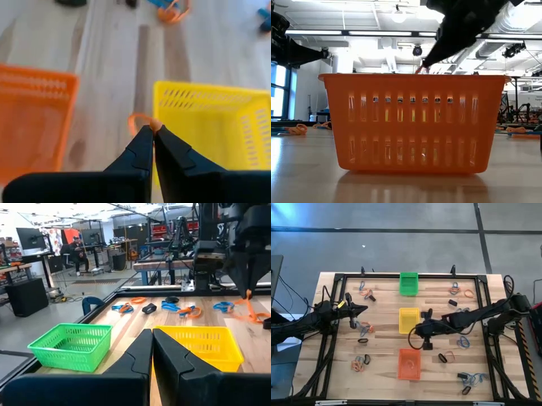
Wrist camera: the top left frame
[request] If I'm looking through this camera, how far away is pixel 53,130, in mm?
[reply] 225
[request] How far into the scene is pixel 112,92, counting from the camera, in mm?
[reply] 259
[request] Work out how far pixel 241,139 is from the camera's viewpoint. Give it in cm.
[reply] 25.1
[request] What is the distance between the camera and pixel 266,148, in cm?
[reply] 21.7
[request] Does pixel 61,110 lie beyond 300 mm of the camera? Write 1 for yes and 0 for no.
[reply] 0
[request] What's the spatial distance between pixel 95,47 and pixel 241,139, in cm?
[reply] 25.2
